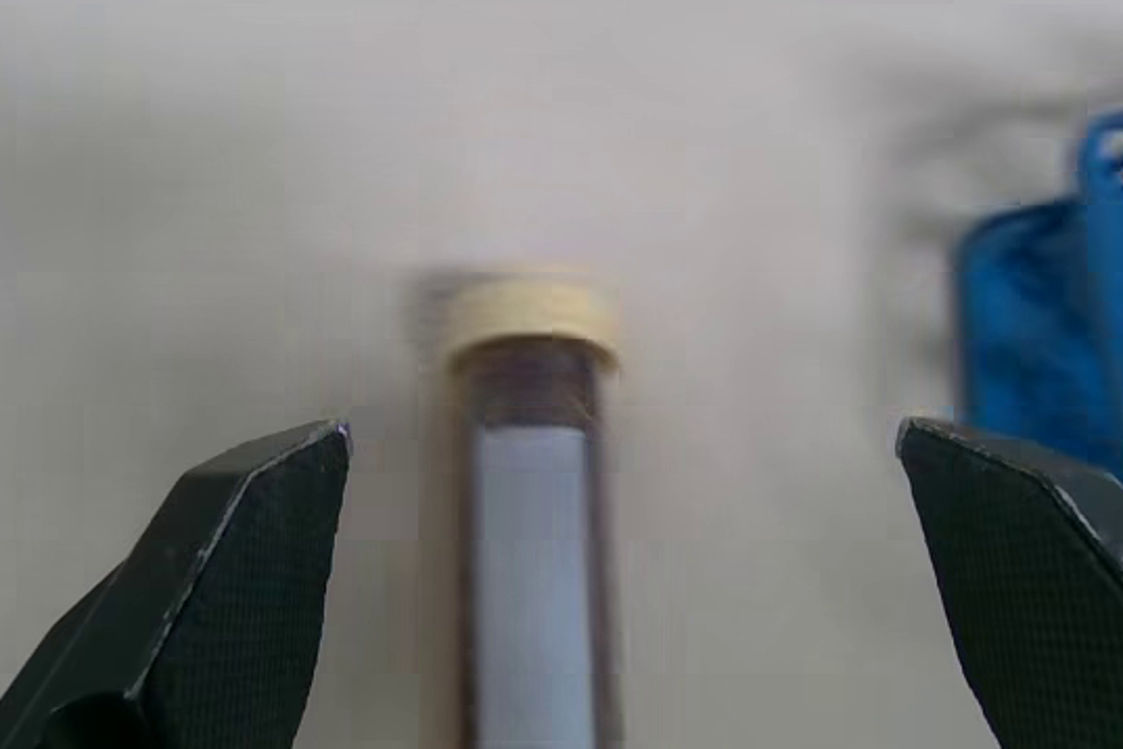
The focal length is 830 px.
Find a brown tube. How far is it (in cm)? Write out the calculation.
Position in the image: (540, 632)
Edge pixels: (463, 599), (613, 593)
Size in pixels = √((613 − 463)² + (599 − 593)²) = 150 px
True size ≈ 2.6 cm
Depth = focal length × true size ÷ size in pixels = 830 × 2.6 ÷ 150 = 14.4 cm
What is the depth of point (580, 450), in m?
0.151
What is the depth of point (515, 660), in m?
0.138
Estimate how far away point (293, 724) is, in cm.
8.0
